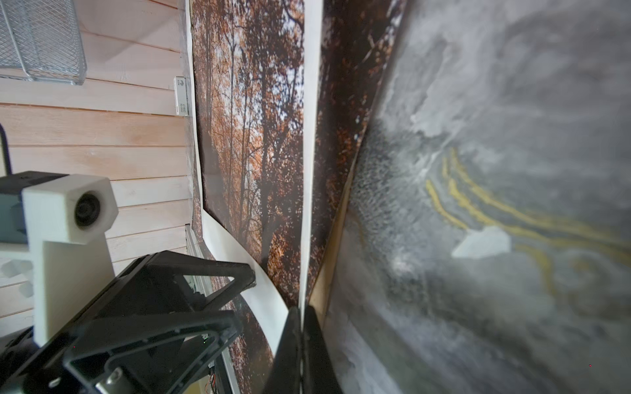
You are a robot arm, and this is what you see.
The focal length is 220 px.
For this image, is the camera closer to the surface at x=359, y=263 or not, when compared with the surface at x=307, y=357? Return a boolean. False
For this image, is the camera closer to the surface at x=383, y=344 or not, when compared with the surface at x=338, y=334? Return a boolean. True
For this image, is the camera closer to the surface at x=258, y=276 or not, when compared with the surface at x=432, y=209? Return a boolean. False
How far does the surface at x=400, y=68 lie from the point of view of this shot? The surface at x=400, y=68 sits 6.4 cm from the camera.
